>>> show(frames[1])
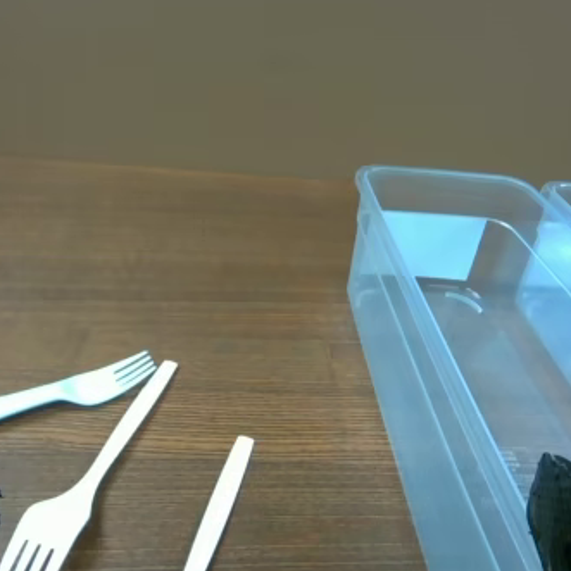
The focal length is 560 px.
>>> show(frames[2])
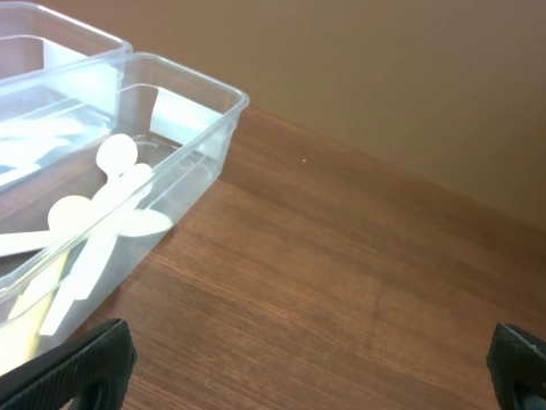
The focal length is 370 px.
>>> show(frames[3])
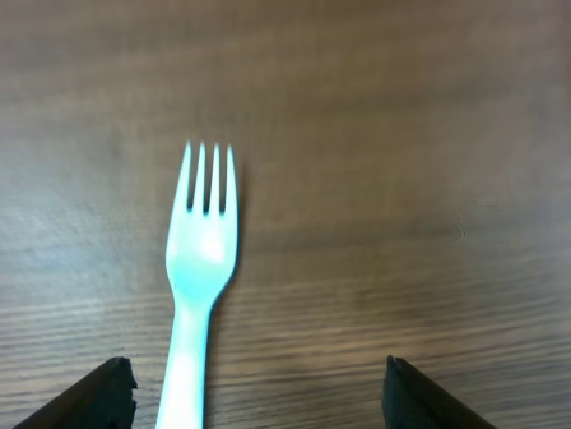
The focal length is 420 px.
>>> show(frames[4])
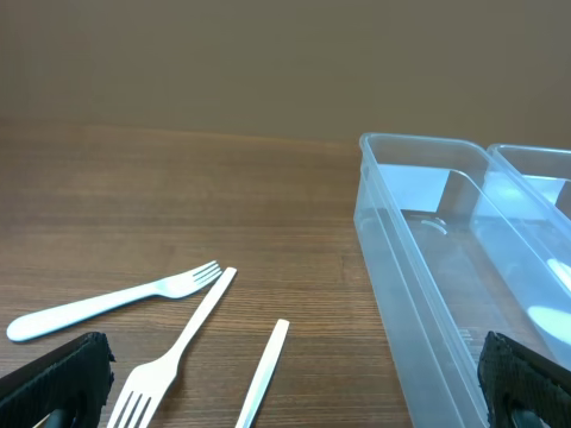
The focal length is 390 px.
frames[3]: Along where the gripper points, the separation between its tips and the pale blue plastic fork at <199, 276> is 5.8 cm.
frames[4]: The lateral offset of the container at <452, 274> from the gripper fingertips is 15.5 cm to the right.
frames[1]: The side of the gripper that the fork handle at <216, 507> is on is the left.
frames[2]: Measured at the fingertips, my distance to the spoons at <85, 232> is 15.9 cm.
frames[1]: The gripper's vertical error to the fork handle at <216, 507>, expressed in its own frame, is 14.7 cm down.
